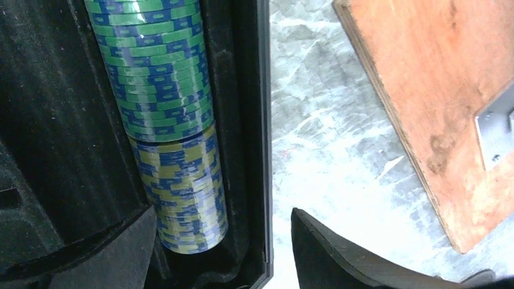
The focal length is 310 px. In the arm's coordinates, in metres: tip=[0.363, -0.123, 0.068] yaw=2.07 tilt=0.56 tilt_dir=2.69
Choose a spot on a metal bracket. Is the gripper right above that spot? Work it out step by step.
Metal bracket: at (511, 119)
Spot straight below the gripper: (216, 204)
Offset right in the picture ≈ 0.298 m
Offset up in the picture ≈ -0.013 m, ignoring height (the point only appears above the landing spot because of the viewpoint)
Picture right, in the arm's axes = (cos(yaw), sin(yaw)) = (cos(2.07), sin(2.07)) = (-0.479, 0.878)
Picture up, in the arm's axes = (-sin(yaw), cos(yaw)) = (-0.878, -0.479)
Move = offset right * picture right + offset up * picture up = 0.298 * (-0.479, 0.878) + (-0.013) * (-0.878, -0.479) = (-0.131, 0.268) m
New position = tip + move = (0.363, -0.123) + (-0.131, 0.268) = (0.232, 0.145) m
Length of the move = sqrt((-0.131)^2 + 0.268^2) = 0.298 m
Lined up (within 0.02 m)? 0.298 >= 0.02, so no
